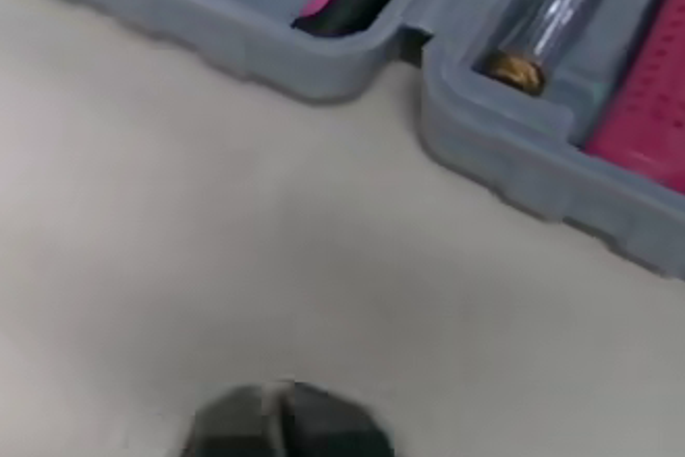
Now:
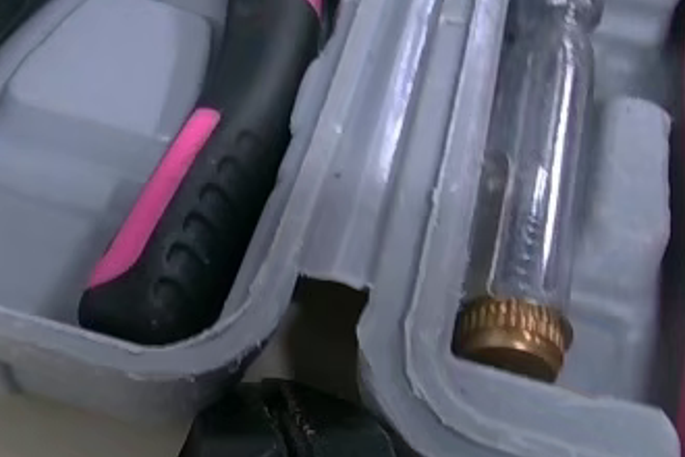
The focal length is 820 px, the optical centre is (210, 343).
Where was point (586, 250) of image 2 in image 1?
[576, 48]
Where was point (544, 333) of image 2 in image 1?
[528, 75]
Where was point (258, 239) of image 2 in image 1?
[386, 7]
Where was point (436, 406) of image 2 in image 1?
[451, 82]
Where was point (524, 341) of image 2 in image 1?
[517, 76]
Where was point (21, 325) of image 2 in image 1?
[262, 22]
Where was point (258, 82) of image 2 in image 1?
out of view
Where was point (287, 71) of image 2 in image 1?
out of view
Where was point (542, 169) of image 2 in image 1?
out of view
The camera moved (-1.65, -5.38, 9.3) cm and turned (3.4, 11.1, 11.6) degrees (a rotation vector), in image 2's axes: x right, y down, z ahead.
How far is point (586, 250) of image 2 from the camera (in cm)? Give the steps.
Match in image 1: (576, 48)
Lens distortion: small
With the camera's turn undone = (576, 48) rotated by (-3.4, -11.1, -11.6) degrees = (339, 70)
Parallax in x = 339 - 586 = -247 px
Pixels from centre = 339 - 210 = 129 px
Depth = (focal length * move right - pixels from centre * move ahead) / parallax = (820 * (-1.65) - 129 * 9.3) / (-247) = (-1353 - 1199.7) / (-247) = -2552.7 / (-247) = 10.3 cm
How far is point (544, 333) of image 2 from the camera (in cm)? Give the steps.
Match in image 1: (528, 75)
Lens distortion: small
With the camera's turn undone = (528, 75) rotated by (-3.4, -11.1, -11.6) degrees = (302, 100)
Parallax in x = 302 - 544 = -242 px
Pixels from centre = 302 - 210 = 92 px
Depth = (focal length * move right - pixels from centre * move ahead) / parallax = (820 * (-1.65) - 92 * 9.3) / (-242) = (-1353 - 855.6) / (-242) = -2208.6 / (-242) = 9.1 cm
